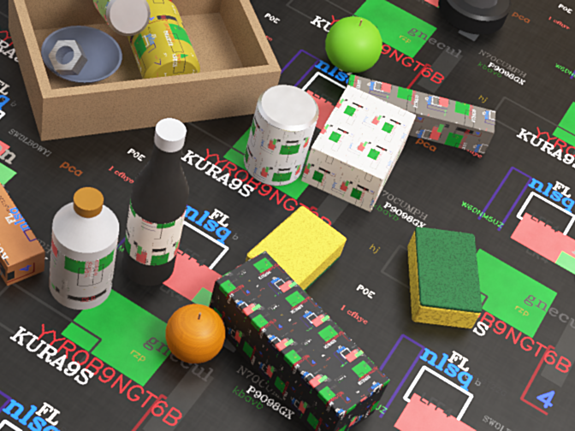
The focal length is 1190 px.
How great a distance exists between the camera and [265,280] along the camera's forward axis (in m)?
1.289

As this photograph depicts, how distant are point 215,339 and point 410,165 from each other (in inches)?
16.29

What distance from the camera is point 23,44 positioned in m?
1.459

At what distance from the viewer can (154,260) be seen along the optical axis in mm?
1305

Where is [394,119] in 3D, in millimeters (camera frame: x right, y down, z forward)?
(135, -121, 1490)

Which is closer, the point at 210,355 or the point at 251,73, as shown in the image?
the point at 210,355

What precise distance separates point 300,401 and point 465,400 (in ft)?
0.658

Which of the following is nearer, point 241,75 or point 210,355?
point 210,355

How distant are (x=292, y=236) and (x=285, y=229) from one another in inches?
0.47

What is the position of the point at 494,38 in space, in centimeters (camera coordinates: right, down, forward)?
(30.1, -25.7, 172.4)

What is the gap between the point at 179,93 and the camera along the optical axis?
146.0 cm

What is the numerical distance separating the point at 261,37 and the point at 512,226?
1.313ft

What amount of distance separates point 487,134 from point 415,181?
0.117m

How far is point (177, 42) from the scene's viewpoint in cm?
148.6

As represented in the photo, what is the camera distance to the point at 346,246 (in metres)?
1.432

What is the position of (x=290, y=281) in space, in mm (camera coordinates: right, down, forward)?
(3, 72, 1294)

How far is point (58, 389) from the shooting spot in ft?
4.070

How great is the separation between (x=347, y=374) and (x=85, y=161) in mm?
435

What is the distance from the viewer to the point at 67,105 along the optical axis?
1410 millimetres

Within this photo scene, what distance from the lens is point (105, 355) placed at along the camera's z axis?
127.7cm
